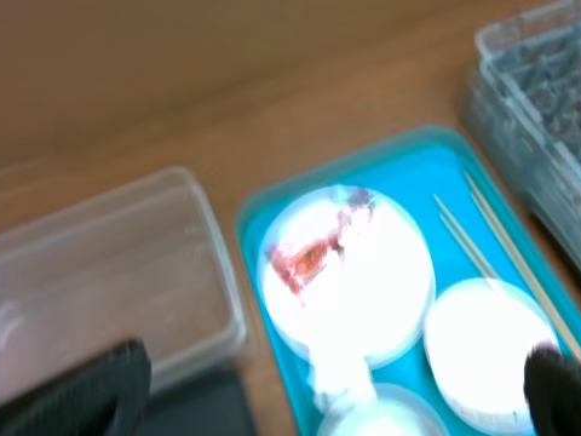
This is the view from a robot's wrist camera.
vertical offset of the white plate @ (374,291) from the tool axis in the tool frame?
0.193 m down
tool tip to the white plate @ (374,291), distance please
0.350 m
